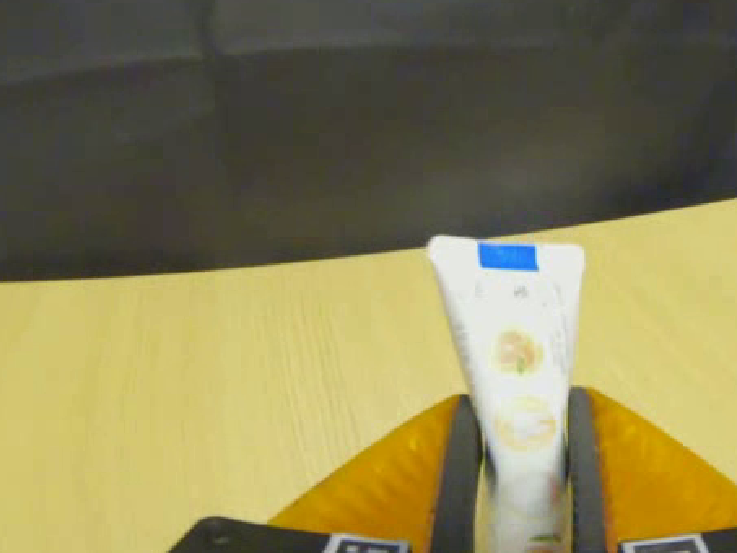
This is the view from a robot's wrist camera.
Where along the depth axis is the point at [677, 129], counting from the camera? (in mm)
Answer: 595 mm
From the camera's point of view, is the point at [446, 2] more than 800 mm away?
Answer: No
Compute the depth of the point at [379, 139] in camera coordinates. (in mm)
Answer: 540 mm
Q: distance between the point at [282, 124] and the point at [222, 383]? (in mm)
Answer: 306 mm
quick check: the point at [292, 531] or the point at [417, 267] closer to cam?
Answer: The point at [292, 531]
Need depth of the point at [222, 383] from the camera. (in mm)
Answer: 351 mm
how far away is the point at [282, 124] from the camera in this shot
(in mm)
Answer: 513 mm
